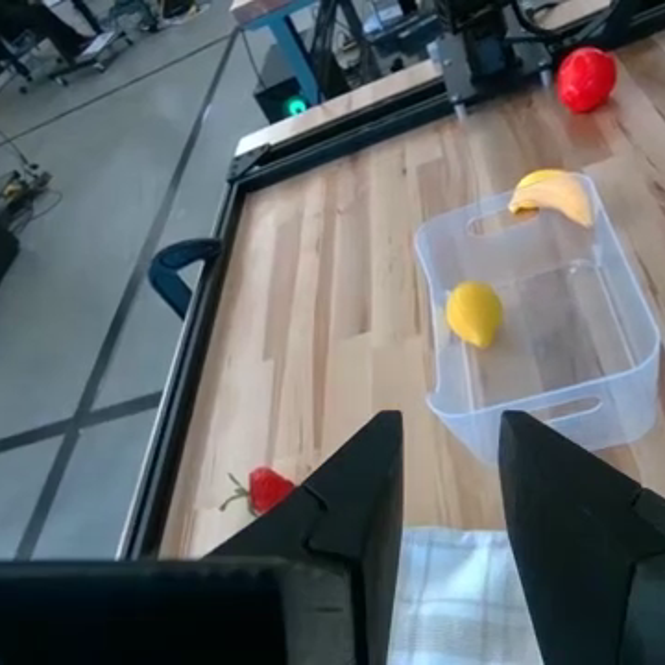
If the gripper were directly over the red round fruit at (x=584, y=82) but should be over the small yellow fruit at (x=473, y=303), which way should it shift to correct the error, left or right?

left

Scanning the photo from top to bottom, do you reach the red round fruit at (x=584, y=82) after the small yellow fruit at (x=473, y=303)?

no

From the camera's view, which side of the strawberry at (x=265, y=490) faces away from the red round fruit at (x=584, y=82), right or left, so a sideways reach there won't hit the red round fruit at (x=584, y=82)?

left

For the small yellow fruit at (x=473, y=303) to come early in a sideways sweep across the picture, which side should the sweep start on, right or left?

right

